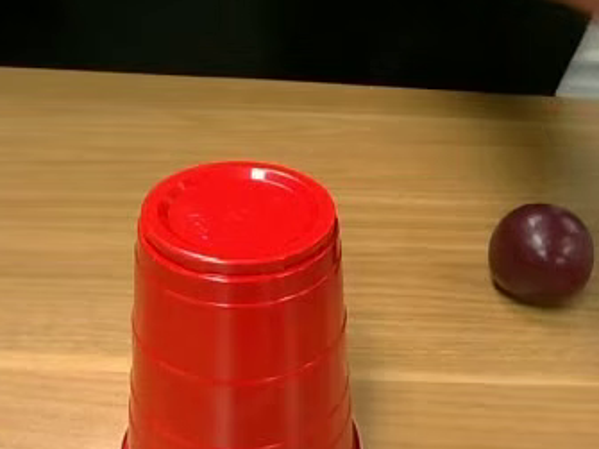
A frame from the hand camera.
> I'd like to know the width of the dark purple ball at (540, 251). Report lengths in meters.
0.052m.
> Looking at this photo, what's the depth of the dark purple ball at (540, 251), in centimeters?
34.9cm.
